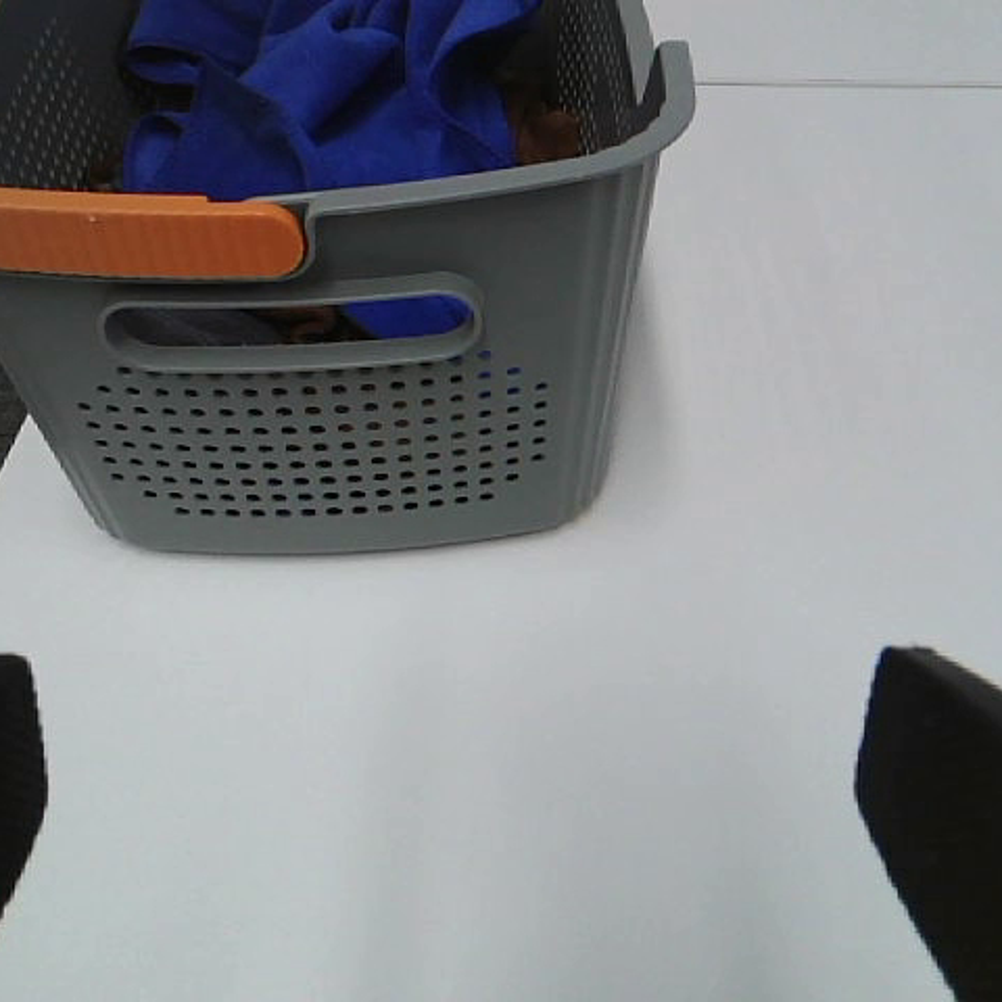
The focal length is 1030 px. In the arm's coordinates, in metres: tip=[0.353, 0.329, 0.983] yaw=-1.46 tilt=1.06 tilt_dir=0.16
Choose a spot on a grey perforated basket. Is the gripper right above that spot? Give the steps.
Grey perforated basket: at (353, 416)
Where the gripper would land: below the image
Offset right in the image ≈ -0.046 m
Offset up in the image ≈ 0.194 m
Image right, in the arm's axes = (cos(yaw), sin(yaw)) = (cos(-1.46), sin(-1.46)) = (0.111, -0.994)
Image up, in the arm's axes = (-sin(yaw), cos(yaw)) = (0.994, 0.111)
Move = offset right * image right + offset up * image up = -0.046 * (0.111, -0.994) + 0.194 * (0.994, 0.111) = (0.188, 0.067) m
Goal = tip + move = (0.353, 0.329) + (0.188, 0.067) = (0.541, 0.396) m
Distance to move = sqrt(0.188^2 + 0.067^2) = 0.200 m
Lined up (within 0.02 m)? 0.200 >= 0.02, so no
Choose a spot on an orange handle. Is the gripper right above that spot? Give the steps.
Orange handle: at (61, 226)
Where the gripper would land: below the image
Offset right in the image ≈ -0.117 m
Offset up in the image ≈ 0.187 m
Image right, in the arm's axes = (cos(yaw), sin(yaw)) = (cos(-1.46), sin(-1.46)) = (0.111, -0.994)
Image up, in the arm's axes = (-sin(yaw), cos(yaw)) = (0.994, 0.111)
Move = offset right * image right + offset up * image up = -0.117 * (0.111, -0.994) + 0.187 * (0.994, 0.111) = (0.173, 0.137) m
Goal = tip + move = (0.353, 0.329) + (0.173, 0.137) = (0.526, 0.466) m
Distance to move = sqrt(0.173^2 + 0.137^2) = 0.221 m
Lined up (within 0.02 m)? 0.221 >= 0.02, so no
